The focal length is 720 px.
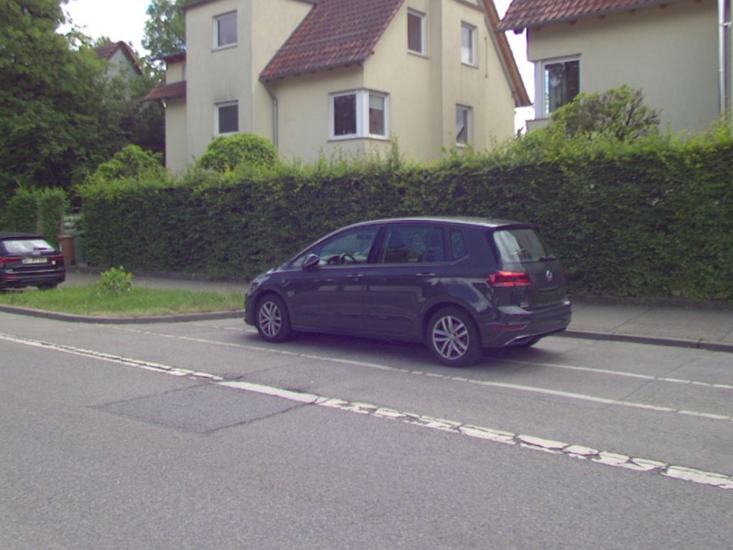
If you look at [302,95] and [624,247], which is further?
[302,95]

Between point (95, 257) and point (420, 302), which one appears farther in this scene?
point (95, 257)

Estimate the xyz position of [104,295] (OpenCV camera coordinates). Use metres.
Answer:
(-4.81, 0.37, 13.03)

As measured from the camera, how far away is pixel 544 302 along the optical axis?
7.66 metres

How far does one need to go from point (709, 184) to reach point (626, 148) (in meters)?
1.43

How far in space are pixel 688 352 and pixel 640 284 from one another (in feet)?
10.4

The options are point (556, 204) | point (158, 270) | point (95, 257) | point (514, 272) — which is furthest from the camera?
point (95, 257)

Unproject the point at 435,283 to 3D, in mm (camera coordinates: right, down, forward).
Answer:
(725, 78, 7751)

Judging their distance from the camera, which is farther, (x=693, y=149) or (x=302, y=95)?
(x=302, y=95)

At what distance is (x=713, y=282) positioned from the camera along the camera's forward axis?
11.2 m

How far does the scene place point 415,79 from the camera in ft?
74.6

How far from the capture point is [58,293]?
14.8 metres

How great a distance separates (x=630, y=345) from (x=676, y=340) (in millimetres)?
571

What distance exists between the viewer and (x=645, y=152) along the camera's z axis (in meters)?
11.4

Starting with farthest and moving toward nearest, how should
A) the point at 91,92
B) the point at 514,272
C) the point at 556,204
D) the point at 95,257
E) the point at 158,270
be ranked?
the point at 91,92
the point at 95,257
the point at 158,270
the point at 556,204
the point at 514,272

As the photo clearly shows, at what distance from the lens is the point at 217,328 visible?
1087 cm

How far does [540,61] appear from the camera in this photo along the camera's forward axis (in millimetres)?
17486

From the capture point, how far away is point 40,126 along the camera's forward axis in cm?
2410

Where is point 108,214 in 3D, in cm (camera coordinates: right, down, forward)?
(-734, -165, 1997)

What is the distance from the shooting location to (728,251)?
35.5ft

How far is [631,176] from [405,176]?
416 centimetres

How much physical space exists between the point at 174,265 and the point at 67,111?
12.4 meters

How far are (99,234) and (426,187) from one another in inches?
431
